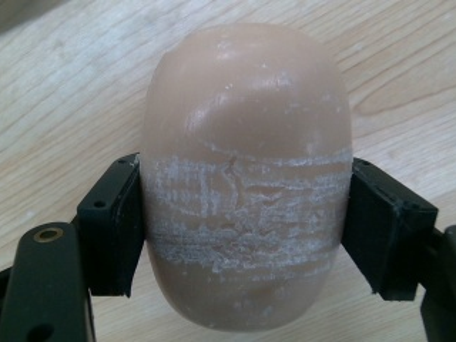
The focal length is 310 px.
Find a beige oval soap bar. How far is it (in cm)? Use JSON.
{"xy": [247, 156], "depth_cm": 7.1}
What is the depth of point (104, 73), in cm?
11.3
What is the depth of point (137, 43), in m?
0.11
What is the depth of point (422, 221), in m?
0.07
